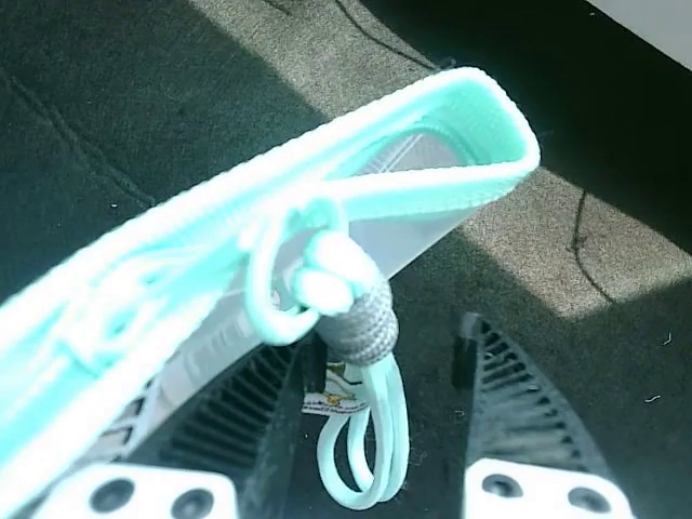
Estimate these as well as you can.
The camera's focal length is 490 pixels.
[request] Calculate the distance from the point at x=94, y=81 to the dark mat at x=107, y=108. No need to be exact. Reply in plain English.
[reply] Best guess: 2 cm.
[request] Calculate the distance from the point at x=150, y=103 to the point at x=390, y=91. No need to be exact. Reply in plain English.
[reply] Best guess: 16 cm.
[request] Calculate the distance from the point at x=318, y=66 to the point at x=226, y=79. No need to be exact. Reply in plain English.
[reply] Best guess: 6 cm.
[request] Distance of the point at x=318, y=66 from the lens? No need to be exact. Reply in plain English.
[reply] 33 cm.
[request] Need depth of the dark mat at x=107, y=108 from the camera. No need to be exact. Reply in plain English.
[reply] The dark mat at x=107, y=108 sits about 32 cm away.
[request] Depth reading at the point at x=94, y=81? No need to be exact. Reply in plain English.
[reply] The depth is 32 cm.
